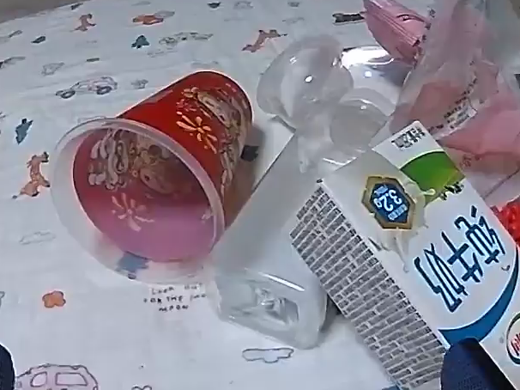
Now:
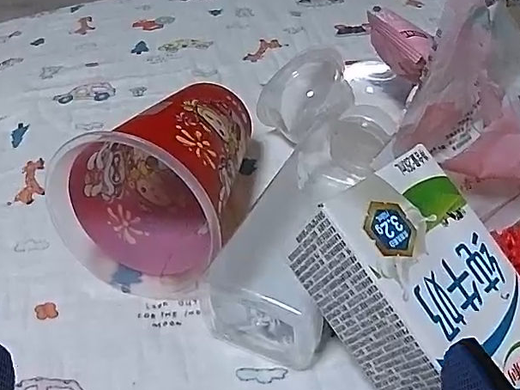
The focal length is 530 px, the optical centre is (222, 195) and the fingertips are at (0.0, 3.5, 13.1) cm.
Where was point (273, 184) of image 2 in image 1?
[274, 167]
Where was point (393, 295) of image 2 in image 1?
[394, 267]
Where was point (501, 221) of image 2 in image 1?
[501, 197]
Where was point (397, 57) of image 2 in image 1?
[394, 41]
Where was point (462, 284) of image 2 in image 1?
[462, 256]
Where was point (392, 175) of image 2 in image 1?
[389, 151]
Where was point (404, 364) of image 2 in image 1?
[407, 336]
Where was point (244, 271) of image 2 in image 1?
[247, 252]
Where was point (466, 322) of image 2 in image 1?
[468, 293]
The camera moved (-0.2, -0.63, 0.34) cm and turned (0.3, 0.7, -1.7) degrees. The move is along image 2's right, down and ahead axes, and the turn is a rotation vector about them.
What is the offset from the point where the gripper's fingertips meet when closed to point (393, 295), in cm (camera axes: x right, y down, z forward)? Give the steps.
Same point in image 1: (394, 267)
Lens distortion: too large to triangulate
Estimated depth ≈ 16.6 cm
Right of the camera ≈ 5.6 cm
Down from the camera ≈ 3.3 cm
From the fingertips = (right, down, depth) - fingertips = (5.6, 3.3, 16.6) - (0.0, 3.5, 13.1) = (5.6, -0.2, 3.5) cm
Between the fingers? no
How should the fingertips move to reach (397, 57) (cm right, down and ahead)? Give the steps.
Same point in image 1: (394, 41)
Lens distortion: too large to triangulate
Estimated depth ≈ 32.0 cm
Right of the camera ≈ 11.3 cm
Down from the camera ≈ -8.8 cm
From the fingertips = (right, down, depth) - fingertips = (11.3, -8.8, 32.0) - (0.0, 3.5, 13.1) = (11.3, -12.3, 18.9) cm
Between the fingers? no
